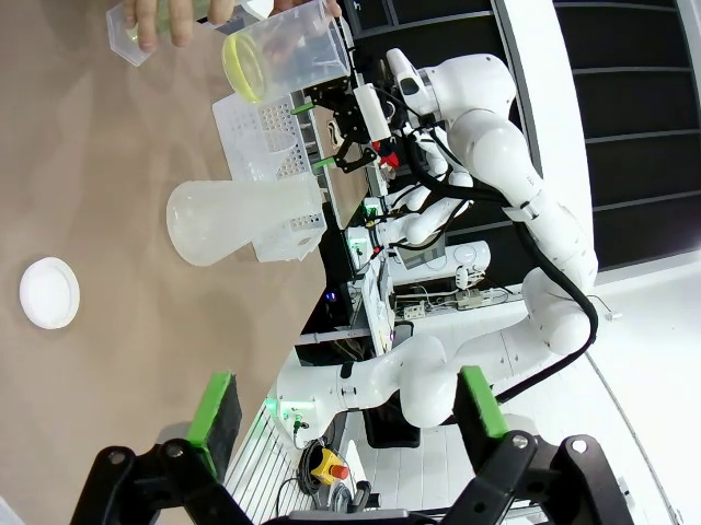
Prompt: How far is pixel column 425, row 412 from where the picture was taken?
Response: about 0.763 m

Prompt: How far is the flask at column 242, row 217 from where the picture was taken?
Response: about 0.409 m

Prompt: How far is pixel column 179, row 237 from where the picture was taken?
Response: about 0.417 m

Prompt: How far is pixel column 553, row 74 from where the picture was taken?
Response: about 3.491 m

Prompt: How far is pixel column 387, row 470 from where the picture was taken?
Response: about 2.835 m

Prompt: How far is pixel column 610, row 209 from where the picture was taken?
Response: about 4.049 m

